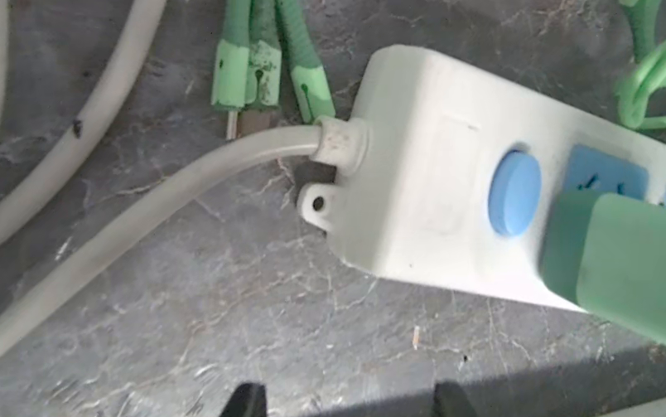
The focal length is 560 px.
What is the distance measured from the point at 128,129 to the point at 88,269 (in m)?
0.029

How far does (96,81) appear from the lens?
4.74 inches

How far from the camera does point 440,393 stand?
0.096m

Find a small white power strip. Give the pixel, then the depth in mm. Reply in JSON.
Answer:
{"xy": [426, 153], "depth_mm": 119}

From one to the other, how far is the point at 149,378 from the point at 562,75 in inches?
5.76

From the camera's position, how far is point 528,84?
0.566 ft

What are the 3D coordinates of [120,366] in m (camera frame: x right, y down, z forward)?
(-0.048, 0.032, 0.136)

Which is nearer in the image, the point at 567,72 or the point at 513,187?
the point at 513,187

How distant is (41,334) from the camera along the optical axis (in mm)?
127

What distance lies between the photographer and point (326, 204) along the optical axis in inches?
5.35

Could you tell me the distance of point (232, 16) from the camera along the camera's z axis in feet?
0.407

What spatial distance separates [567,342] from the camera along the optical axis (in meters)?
0.197

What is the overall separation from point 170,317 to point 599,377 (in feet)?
0.497

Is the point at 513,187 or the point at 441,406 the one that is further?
the point at 513,187

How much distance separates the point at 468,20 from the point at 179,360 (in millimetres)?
116

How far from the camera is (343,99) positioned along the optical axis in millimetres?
146

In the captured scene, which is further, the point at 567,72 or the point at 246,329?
the point at 567,72

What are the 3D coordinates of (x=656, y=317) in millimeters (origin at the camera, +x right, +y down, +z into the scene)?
(66, 20, 117)
